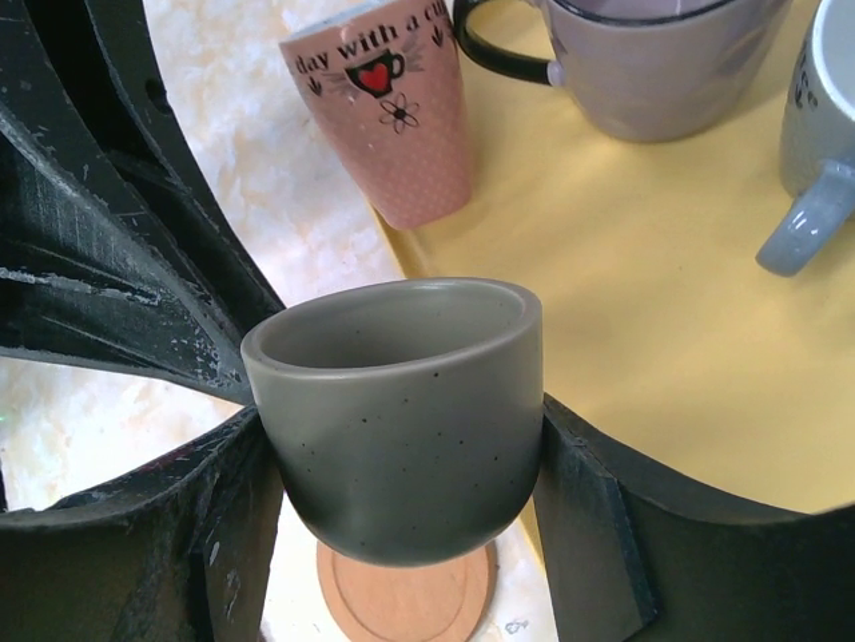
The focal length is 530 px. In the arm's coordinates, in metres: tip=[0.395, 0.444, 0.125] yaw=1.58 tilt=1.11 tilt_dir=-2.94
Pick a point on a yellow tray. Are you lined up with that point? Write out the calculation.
Yellow tray: at (711, 361)
Going straight down, the gripper lands at: (414, 396)
Error right in the picture ≈ 0.091 m
Error up in the picture ≈ 0.018 m
Picture right, in the arm's axes = (cos(yaw), sin(yaw)) = (cos(1.58), sin(1.58)) = (-0.009, 1.000)
Picture up, in the arm's axes = (-sin(yaw), cos(yaw)) = (-1.000, -0.009)
Move = error right × picture right + error up × picture up = 0.091 × (-0.009, 1.000) + 0.018 × (-1.000, -0.009) = (-0.019, 0.091) m
Goal = tip + move = (0.395, 0.444) + (-0.019, 0.091) = (0.376, 0.535) m
Distance to move = √((-0.019)² + 0.091²) = 0.093 m
Lined up (within 0.02 m)? 0.093 ≥ 0.02, so no
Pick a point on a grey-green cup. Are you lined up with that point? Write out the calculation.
Grey-green cup: at (398, 391)
Going straight down, the gripper lands at: (414, 396)
Error right in the picture ≈ 0.018 m, ignoring height (the point only appears left of the landing spot because of the viewpoint)
Error up in the picture ≈ -0.003 m
Picture right, in the arm's axes = (cos(yaw), sin(yaw)) = (cos(1.58), sin(1.58)) = (-0.009, 1.000)
Picture up, in the arm's axes = (-sin(yaw), cos(yaw)) = (-1.000, -0.009)
Move = error right × picture right + error up × picture up = 0.018 × (-0.009, 1.000) + (-0.003) × (-1.000, -0.009) = (0.003, 0.018) m
Goal = tip + move = (0.395, 0.444) + (0.003, 0.018) = (0.398, 0.462) m
Distance to move = √(0.003² + 0.018²) = 0.018 m
Lined up (within 0.02 m)? 0.018 < 0.02, so yes
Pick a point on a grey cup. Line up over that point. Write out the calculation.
Grey cup: at (818, 133)
Going straight down, the gripper lands at: (414, 396)
Error right in the picture ≈ 0.113 m
Error up in the picture ≈ 0.074 m
Picture right, in the arm's axes = (cos(yaw), sin(yaw)) = (cos(1.58), sin(1.58)) = (-0.009, 1.000)
Picture up, in the arm's axes = (-sin(yaw), cos(yaw)) = (-1.000, -0.009)
Move = error right × picture right + error up × picture up = 0.113 × (-0.009, 1.000) + 0.074 × (-1.000, -0.009) = (-0.075, 0.112) m
Goal = tip + move = (0.395, 0.444) + (-0.075, 0.112) = (0.320, 0.556) m
Distance to move = √((-0.075)² + 0.112²) = 0.135 m
Lined up already (within 0.02 m)? 0.135 ≥ 0.02, so no
